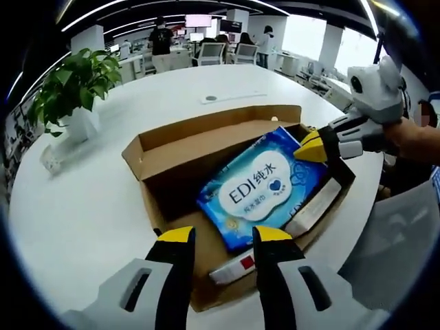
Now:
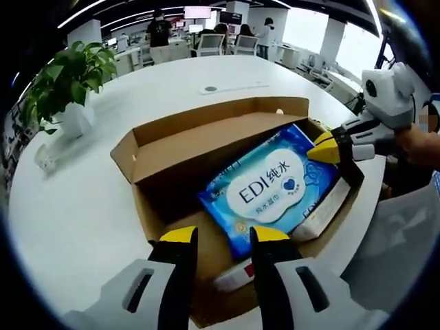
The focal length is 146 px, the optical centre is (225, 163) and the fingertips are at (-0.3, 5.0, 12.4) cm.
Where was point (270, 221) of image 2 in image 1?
[257, 219]
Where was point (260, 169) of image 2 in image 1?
[248, 172]
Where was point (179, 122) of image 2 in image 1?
[181, 129]
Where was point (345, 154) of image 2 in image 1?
[332, 152]
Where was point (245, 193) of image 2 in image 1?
[234, 194]
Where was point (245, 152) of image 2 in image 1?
[234, 156]
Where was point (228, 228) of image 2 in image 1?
[220, 225]
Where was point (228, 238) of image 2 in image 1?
[221, 234]
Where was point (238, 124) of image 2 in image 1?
[236, 131]
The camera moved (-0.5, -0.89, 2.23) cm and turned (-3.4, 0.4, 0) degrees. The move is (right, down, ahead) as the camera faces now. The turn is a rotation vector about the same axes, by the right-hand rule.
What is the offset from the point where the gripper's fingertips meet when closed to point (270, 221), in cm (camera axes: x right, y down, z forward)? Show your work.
Same point in image 1: (257, 219)
Lens distortion: too large to triangulate
Estimated depth ≈ 15.0 cm
Right of the camera ≈ 5.1 cm
Down from the camera ≈ 6.6 cm
From the fingertips = (right, down, depth) - fingertips = (5.1, 6.6, 15.0) - (-0.3, 5.0, 12.4) = (5.4, 1.6, 2.6) cm
Would closing now pinch that exact spot? no
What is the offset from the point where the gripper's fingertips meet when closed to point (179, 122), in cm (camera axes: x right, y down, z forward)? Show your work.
Same point in image 1: (181, 129)
Lens distortion: small
Corrected for the turn = (181, 129) rotated by (3.4, -0.4, 0) degrees = (179, 120)
Shift in y = 120 - 122 = -2 px, too small to triangulate
Estimated depth ≈ 26.9 cm
Right of the camera ≈ -9.1 cm
Down from the camera ≈ -8.2 cm
From the fingertips = (right, down, depth) - fingertips = (-9.1, -8.2, 26.9) - (-0.3, 5.0, 12.4) = (-8.8, -13.2, 14.5) cm
Would closing now pinch that exact spot? no
